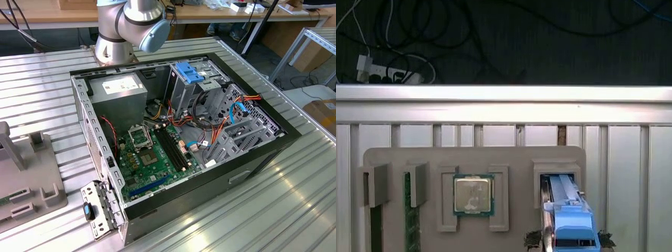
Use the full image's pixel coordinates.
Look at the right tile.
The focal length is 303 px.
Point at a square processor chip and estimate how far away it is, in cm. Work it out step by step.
Position in the image: (473, 194)
Endpoints: (474, 175), (474, 215)
Span in pixels = 215 - 175 = 40 px
Real span ≈ 3.6 cm
Depth = focal length · real span / span in pixels = 303 · 3.6 / 40 = 27.3 cm
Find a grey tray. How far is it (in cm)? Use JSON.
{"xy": [516, 161], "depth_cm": 27.9}
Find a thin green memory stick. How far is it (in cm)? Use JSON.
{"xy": [413, 230], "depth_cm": 26.3}
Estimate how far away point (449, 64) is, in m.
1.091
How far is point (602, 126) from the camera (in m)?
0.288
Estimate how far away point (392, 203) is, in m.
0.278
